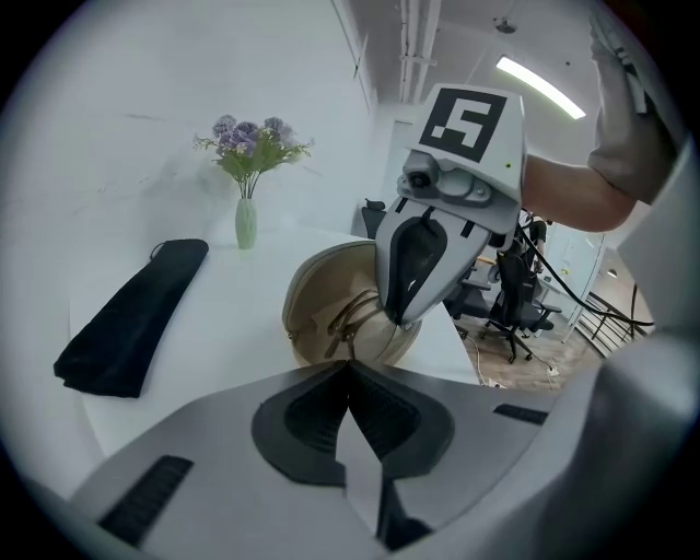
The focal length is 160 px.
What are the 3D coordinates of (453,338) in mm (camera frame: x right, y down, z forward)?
(145, 82, 199)

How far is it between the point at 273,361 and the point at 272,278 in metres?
0.17

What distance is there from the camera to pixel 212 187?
0.33m

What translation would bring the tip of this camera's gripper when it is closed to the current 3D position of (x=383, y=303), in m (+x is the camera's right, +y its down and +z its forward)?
(0.023, -0.032, 0.034)

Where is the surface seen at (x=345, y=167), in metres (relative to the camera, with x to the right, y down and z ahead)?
(-0.030, -0.957, 1.251)

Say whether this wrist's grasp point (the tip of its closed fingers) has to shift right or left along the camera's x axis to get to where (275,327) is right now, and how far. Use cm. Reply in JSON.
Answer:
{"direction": "left", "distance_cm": 9.1}

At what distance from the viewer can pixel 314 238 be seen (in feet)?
2.02

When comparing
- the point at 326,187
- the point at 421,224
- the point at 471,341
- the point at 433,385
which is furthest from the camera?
the point at 471,341

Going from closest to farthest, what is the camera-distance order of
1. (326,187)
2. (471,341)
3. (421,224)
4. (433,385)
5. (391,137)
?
1. (433,385)
2. (421,224)
3. (326,187)
4. (471,341)
5. (391,137)

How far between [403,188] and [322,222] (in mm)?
1126

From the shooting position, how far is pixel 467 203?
97 millimetres

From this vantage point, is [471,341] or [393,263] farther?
[471,341]

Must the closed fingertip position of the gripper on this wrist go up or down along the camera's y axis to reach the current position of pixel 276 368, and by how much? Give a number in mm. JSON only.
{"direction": "down", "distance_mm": 25}

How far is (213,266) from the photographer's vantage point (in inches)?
10.69

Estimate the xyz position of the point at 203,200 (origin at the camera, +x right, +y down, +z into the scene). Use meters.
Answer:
(-0.378, -0.207, 0.324)

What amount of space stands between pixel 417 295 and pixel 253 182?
0.46 m

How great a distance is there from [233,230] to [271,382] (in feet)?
1.80

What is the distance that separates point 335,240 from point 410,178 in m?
0.56

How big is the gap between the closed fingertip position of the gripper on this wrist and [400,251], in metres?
0.10

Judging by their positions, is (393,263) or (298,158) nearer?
(393,263)

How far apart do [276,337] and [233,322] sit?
0.187 ft

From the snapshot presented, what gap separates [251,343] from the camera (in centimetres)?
14.5

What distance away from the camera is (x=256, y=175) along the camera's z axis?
0.35 m

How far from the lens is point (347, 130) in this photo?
104.6 cm

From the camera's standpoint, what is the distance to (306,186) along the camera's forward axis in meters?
0.83

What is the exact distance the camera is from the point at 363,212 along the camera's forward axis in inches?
84.26

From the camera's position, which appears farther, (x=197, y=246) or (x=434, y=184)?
(x=197, y=246)
